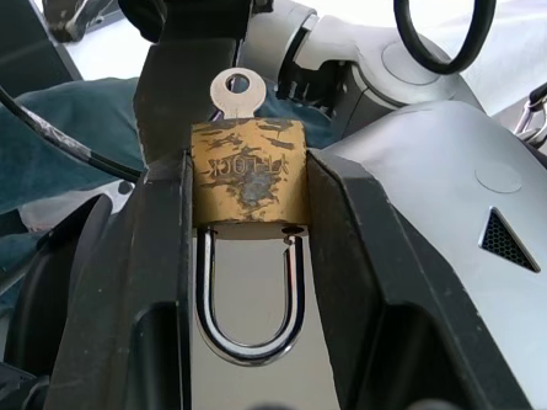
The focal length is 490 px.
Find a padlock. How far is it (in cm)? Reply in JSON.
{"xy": [248, 174], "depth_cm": 9.1}
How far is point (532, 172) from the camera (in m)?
0.219
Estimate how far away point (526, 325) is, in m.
0.180
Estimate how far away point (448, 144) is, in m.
0.237
